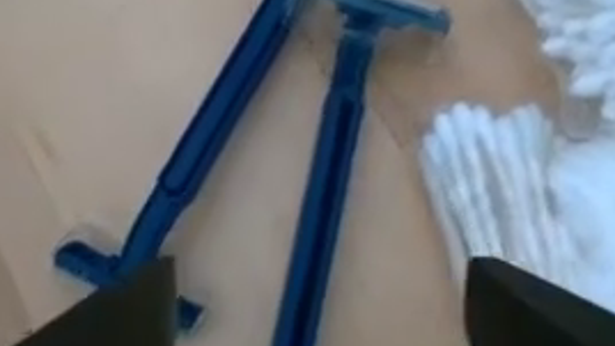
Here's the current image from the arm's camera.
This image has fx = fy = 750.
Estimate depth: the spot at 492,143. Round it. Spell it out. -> eighteen centimetres
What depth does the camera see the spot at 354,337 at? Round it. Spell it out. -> nineteen centimetres
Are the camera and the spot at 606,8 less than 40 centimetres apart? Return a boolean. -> true
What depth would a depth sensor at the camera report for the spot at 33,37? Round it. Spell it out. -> twenty-one centimetres
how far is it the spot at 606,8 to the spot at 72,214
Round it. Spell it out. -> fifteen centimetres
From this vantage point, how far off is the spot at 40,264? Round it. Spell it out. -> twenty centimetres
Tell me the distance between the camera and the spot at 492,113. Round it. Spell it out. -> eighteen centimetres
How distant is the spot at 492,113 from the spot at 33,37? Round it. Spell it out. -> thirteen centimetres
